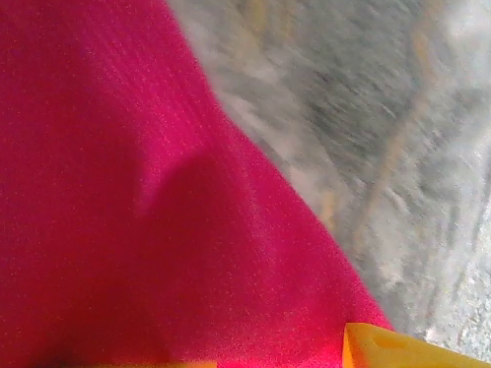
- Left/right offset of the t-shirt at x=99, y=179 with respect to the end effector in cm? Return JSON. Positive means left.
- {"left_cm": 2.9}
